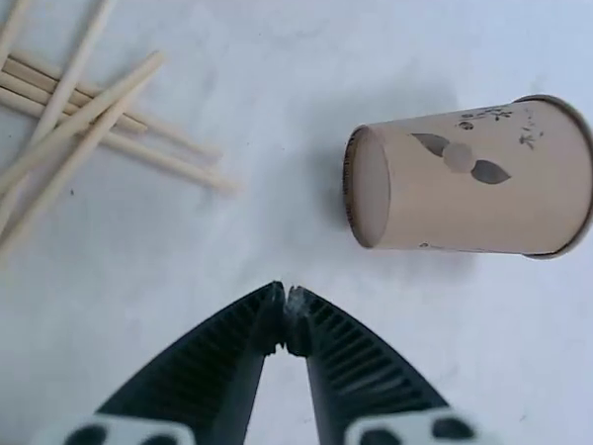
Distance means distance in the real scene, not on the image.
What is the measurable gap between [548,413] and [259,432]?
159 mm

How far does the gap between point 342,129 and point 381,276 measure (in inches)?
2.98

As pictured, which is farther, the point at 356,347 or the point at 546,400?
the point at 546,400

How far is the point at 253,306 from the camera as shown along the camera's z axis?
0.417 feet

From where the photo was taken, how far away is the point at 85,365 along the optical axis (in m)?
0.175

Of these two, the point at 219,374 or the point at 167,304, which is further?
the point at 167,304

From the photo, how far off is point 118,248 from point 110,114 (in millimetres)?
55

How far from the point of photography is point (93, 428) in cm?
7.7

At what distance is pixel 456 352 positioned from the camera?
225 mm

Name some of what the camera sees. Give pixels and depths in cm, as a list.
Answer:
- fallen paper cup (467,178): 16.6 cm

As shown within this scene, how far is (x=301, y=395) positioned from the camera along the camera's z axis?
201mm

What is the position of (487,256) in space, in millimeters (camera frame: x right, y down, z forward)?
(104, 19, 240)

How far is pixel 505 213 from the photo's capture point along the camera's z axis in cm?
17.0

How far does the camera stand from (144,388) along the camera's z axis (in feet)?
0.298

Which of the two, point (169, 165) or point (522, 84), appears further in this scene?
point (522, 84)

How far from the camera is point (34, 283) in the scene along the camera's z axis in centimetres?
17.3

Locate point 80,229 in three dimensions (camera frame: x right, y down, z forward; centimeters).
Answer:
(-8.6, 0.3, 18.1)

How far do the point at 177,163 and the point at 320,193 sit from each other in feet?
0.220
